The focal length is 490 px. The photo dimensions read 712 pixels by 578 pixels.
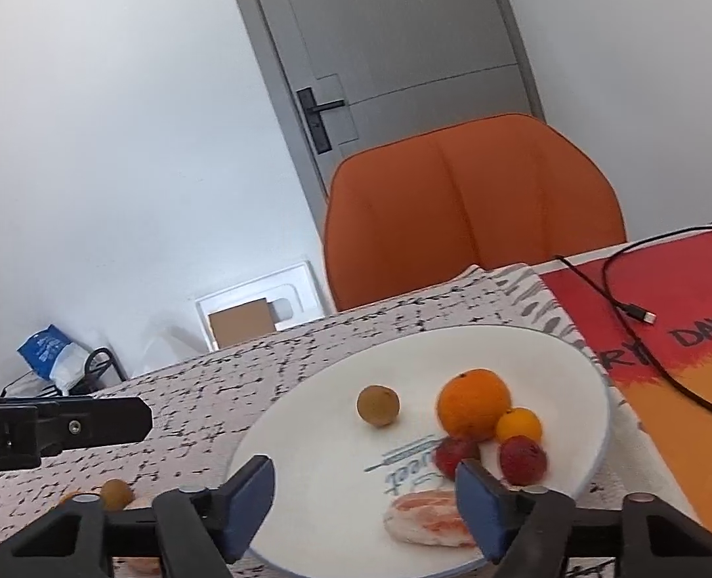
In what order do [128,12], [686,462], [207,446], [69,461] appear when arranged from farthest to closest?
[128,12] → [69,461] → [207,446] → [686,462]

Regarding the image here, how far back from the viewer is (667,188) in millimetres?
951

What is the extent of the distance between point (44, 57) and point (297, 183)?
1.217 meters

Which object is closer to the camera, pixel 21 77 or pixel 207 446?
pixel 207 446

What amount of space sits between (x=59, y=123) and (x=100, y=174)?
30.2 centimetres

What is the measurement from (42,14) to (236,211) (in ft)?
4.094

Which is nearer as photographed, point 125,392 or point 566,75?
point 125,392

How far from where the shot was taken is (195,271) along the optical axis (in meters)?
1.808

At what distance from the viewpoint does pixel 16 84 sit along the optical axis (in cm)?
155.9

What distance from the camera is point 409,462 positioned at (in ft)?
0.865

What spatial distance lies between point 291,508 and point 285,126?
1.563 m

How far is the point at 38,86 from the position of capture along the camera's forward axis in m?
1.571

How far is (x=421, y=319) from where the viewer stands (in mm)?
443

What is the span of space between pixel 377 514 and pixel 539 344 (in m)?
0.136

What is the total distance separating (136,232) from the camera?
1.769m

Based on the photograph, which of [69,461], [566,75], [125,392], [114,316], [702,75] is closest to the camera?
[69,461]

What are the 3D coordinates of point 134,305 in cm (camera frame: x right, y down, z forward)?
(-90.3, 4.8, 185.9)

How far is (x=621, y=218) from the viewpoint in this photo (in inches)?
27.22

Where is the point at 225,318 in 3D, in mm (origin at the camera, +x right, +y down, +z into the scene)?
(-490, 104, 1798)

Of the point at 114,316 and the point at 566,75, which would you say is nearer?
the point at 566,75

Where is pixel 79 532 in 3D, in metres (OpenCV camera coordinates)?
(-0.048, 0.040, 0.066)

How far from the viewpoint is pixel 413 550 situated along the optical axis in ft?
0.652

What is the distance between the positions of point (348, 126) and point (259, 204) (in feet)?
1.365
